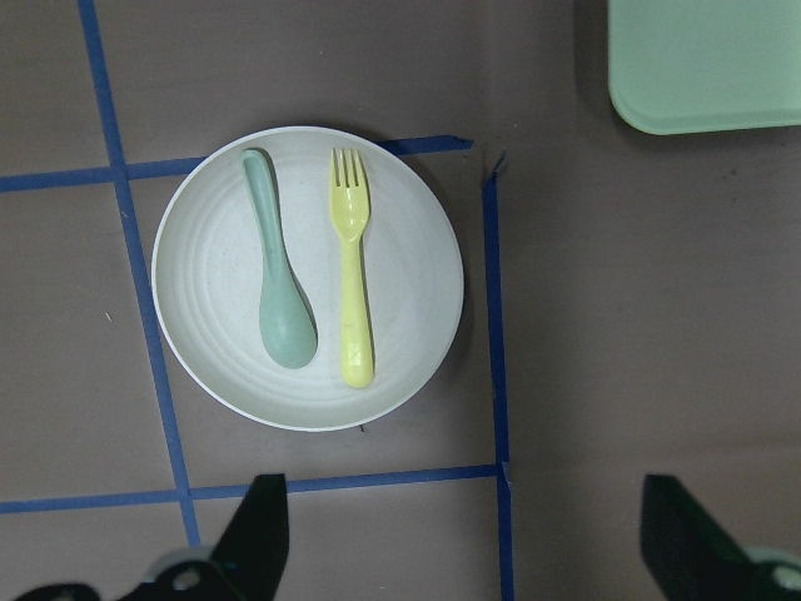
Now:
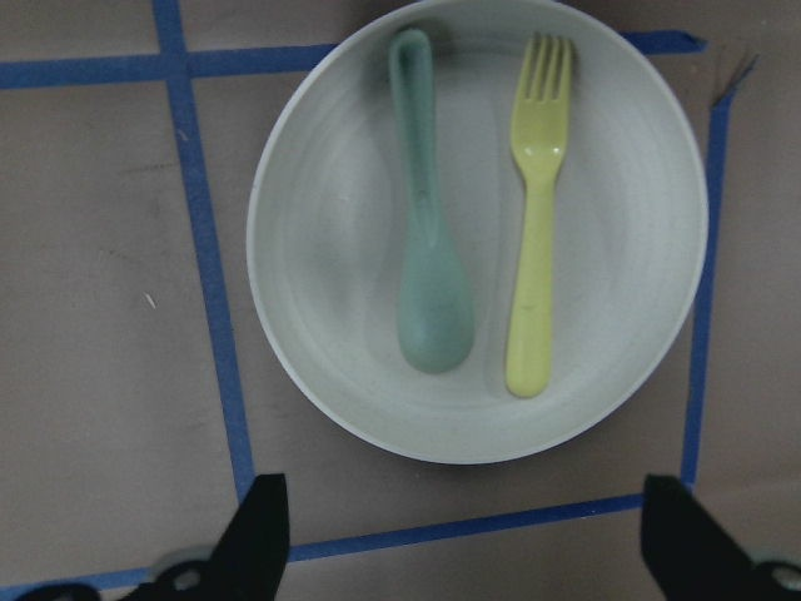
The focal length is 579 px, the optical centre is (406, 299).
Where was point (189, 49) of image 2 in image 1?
[127, 162]
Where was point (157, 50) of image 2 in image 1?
[107, 164]
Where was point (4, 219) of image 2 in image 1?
[25, 266]
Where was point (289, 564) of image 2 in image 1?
[204, 501]
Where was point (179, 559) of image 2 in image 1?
on the gripper
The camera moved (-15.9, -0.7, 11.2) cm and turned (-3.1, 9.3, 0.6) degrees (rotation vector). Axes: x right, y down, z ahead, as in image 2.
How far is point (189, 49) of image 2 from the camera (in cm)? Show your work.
Same point in image 1: (127, 162)
Lens distortion: small
Without the rotation = (127, 162) rotated by (3.1, -9.3, -0.6) degrees = (-7, 116)
Shift in x = -7 - 189 = -196 px
Pixels from centre = -7 - 406 = -413 px
Depth = (focal length · move right - pixels from centre · move ahead) / shift = (579 · (-15.9) - (-413) · 11.2) / (-196) = (-9206.1 - (-4625.6)) / (-196) = -4580.5 / (-196) = 23.4 cm
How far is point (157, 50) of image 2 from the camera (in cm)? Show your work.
Same point in image 1: (107, 164)
Lens distortion: small
Without the rotation = (107, 164) rotated by (3.1, -9.3, -0.6) degrees = (-32, 118)
Shift in x = -32 - 157 = -189 px
Pixels from centre = -32 - 406 = -438 px
Depth = (focal length · move right - pixels from centre · move ahead) / shift = (579 · (-15.9) - (-438) · 11.2) / (-189) = (-9206.1 - (-4905.6)) / (-189) = -4300.5 / (-189) = 22.8 cm
